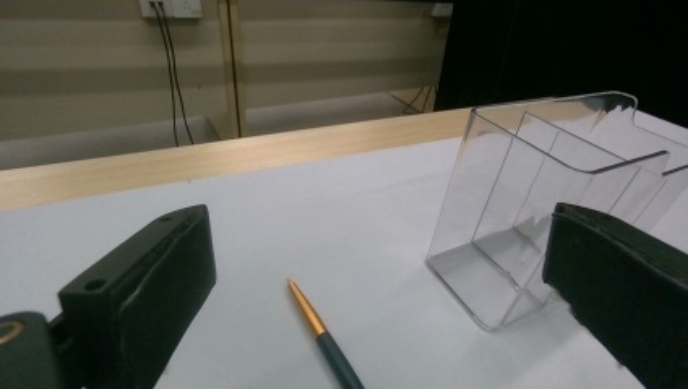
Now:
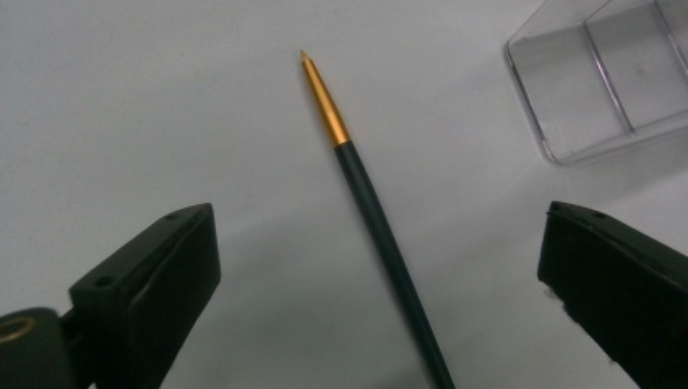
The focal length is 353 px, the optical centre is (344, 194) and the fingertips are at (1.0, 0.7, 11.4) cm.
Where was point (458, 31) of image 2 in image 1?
[392, 256]
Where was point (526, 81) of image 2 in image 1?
[448, 279]
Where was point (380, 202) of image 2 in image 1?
[359, 378]
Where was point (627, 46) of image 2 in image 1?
[505, 250]
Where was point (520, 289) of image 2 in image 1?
out of view
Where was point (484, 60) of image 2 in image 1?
[414, 271]
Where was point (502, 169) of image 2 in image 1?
[450, 341]
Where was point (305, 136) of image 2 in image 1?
[293, 334]
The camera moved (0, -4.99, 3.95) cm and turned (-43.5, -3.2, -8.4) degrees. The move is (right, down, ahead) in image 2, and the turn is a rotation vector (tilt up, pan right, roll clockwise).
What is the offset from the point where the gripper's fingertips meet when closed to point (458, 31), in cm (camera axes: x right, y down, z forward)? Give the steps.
Match in image 1: (392, 256)
Lens distortion: small
Corrected for the turn = (392, 256) rotated by (43.5, 3.2, 8.4) degrees = (435, -29)
Shift in y = -29 − 31 = -60 px
Pixels from centre = -29 − 194 = -223 px
Depth = (focal length × move down − pixels from centre × move ahead) / shift = (353 × (-4.99) − (-223) × 3.95) / (-60) = (-1761.47 − (-880.85)) / (-60) = -880.62 / (-60) = 14.7 cm
Right of the camera = (x − centre x) × depth / focal length = (458 − 344) × 14.7 / 353 = 4.7 cm
Down from the camera = (y − centre y) × depth / focal length = (31 − 194) × 14.7 / 353 = -6.8 cm
From the fingertips = (right, down, depth) − fingertips = (4.7, -6.8, 14.7) − (1.0, 0.7, 11.4) = (3.7, -7.5, 3.3) cm
Between the fingers? no
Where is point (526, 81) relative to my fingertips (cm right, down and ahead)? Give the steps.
Match in image 1: (448, 279)
Lens distortion: small
Corrected for the turn = (448, 279) rotated by (43.5, 3.2, 8.4) degrees = (490, 10)
Shift in y = 10 − 81 = -71 px
Pixels from centre = 10 − 194 = -184 px
Depth = (focal length × move down − pixels from centre × move ahead) / shift = (353 × (-4.99) − (-184) × 3.95) / (-71) = (-1761.47 − (-726.8)) / (-71) = -1034.67 / (-71) = 14.6 cm
Right of the camera = (x − centre x) × depth / focal length = (526 − 344) × 14.6 / 353 = 7.5 cm
Down from the camera = (y − centre y) × depth / focal length = (81 − 194) × 14.6 / 353 = -4.7 cm
From the fingertips = (right, down, depth) − fingertips = (7.5, -4.7, 14.6) − (1.0, 0.7, 11.4) = (6.5, -5.4, 3.2) cm
Between the fingers? no
